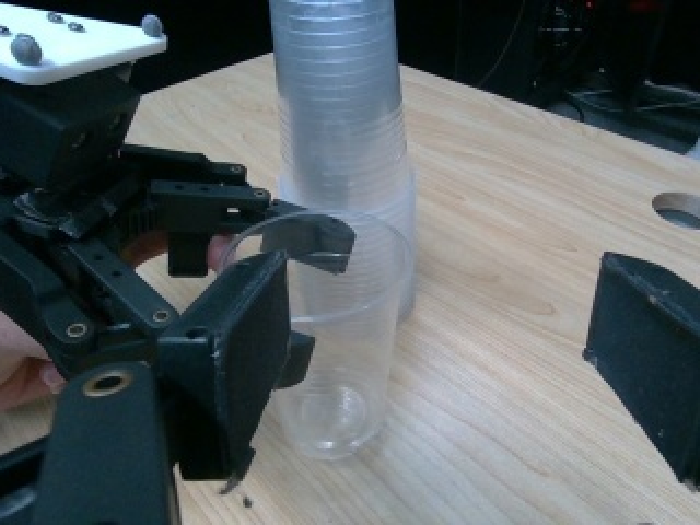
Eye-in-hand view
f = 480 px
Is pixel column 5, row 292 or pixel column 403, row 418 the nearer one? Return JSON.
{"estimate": "pixel column 5, row 292"}
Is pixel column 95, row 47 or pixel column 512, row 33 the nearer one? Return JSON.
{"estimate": "pixel column 95, row 47"}
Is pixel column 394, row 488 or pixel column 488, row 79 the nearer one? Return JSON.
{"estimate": "pixel column 394, row 488"}
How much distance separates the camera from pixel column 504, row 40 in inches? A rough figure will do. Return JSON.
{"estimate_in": 59}
